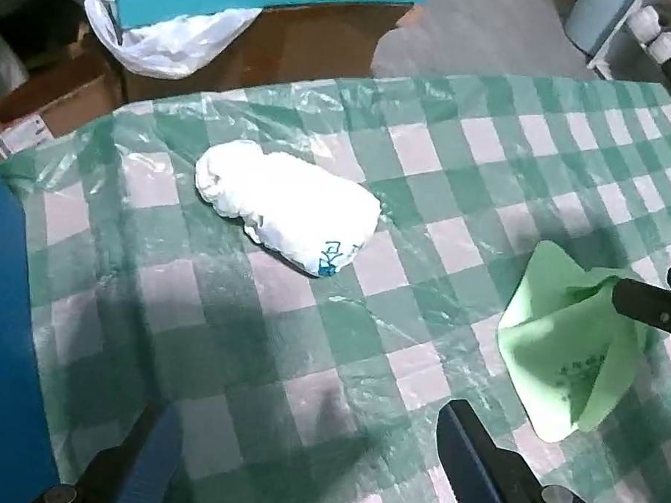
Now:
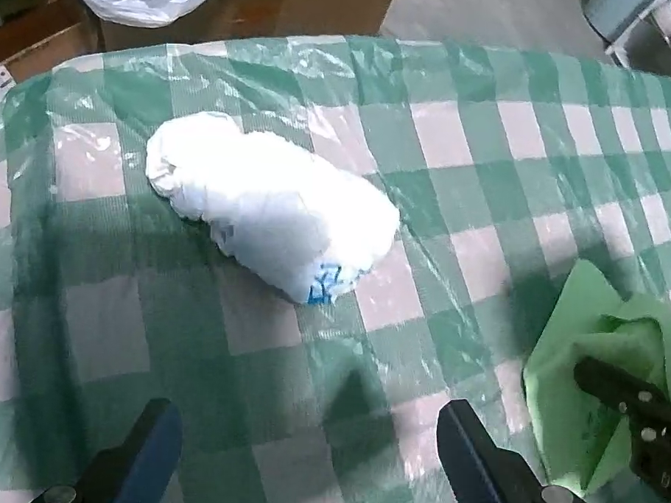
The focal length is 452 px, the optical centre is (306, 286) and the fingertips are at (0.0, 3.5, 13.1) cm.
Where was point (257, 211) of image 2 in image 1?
[278, 210]
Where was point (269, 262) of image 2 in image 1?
[288, 244]
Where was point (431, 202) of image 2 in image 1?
[410, 201]
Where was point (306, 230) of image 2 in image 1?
[315, 222]
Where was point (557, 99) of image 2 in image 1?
[513, 112]
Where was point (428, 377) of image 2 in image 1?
[415, 331]
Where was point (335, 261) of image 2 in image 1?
[335, 239]
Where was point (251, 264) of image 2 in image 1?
[276, 245]
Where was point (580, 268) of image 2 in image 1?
[542, 247]
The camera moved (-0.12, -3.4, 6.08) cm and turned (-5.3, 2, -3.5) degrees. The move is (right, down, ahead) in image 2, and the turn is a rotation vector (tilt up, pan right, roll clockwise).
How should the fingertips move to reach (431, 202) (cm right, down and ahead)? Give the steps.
In image 1: (410, 201)
Lens distortion: small
Corrected for the turn = (410, 201) rotated by (5.3, -2, 3.5) degrees = (402, 164)
Shift in y = 164 − 202 = -38 px
Pixels from centre = 164 − 286 = -122 px
Depth = (focal length × move down − pixels from centre × move ahead) ÷ shift = (452 × (-3.4) − (-122) × 6.08) ÷ (-38) = (-1536.8 − (-741.76)) ÷ (-38) = -795.04 ÷ (-38) = 20.9 cm
Right of the camera ≈ 6.1 cm
Down from the camera ≈ -4.1 cm
From the fingertips = (right, down, depth) − fingertips = (6.1, -4.1, 20.9) − (0.0, 3.5, 13.1) = (6.1, -7.6, 7.8) cm
If I closed now, would that point be between the fingertips? no
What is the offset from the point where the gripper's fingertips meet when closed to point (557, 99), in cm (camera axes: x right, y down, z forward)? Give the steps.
In image 1: (513, 112)
Lens distortion: too large to triangulate
Estimated depth ≈ 24.1 cm
Right of the camera ≈ 16.2 cm
Down from the camera ≈ -12.1 cm
From the fingertips = (right, down, depth) − fingertips = (16.2, -12.1, 24.1) − (0.0, 3.5, 13.1) = (16.2, -15.6, 11.0) cm
If I closed now, would that point be between the fingertips? no
